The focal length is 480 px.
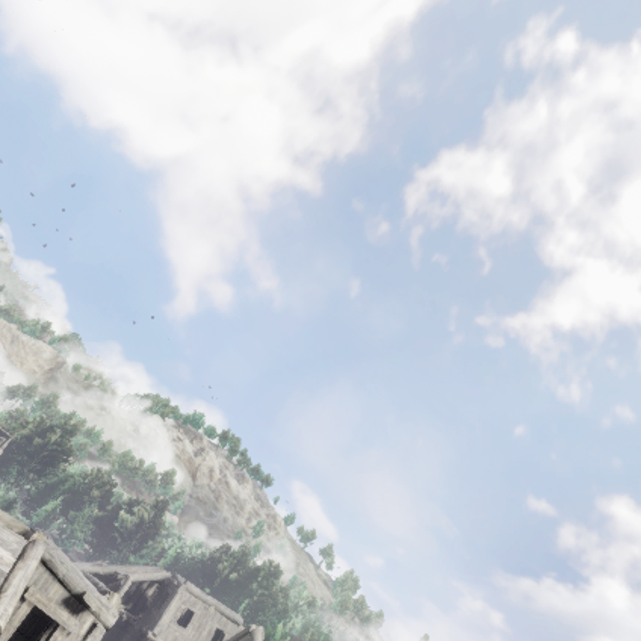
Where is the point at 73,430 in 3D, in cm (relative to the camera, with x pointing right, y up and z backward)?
(-4020, -1826, -7784)

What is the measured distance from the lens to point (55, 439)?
251 ft

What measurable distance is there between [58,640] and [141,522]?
208 ft

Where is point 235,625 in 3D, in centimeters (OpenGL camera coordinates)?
(-510, -1836, -2800)

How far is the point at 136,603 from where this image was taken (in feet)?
97.1

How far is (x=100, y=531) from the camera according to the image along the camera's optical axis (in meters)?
66.8

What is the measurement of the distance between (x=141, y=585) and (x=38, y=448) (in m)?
52.0

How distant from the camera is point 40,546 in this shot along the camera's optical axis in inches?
392

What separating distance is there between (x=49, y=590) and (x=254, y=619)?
7784 centimetres

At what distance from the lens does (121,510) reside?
67.7m

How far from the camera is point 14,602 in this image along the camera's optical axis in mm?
8355

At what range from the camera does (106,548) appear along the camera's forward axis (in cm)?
6468

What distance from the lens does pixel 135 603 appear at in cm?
2970

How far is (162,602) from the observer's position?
27733 millimetres

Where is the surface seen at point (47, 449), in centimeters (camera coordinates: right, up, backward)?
(-4321, -2089, -7563)
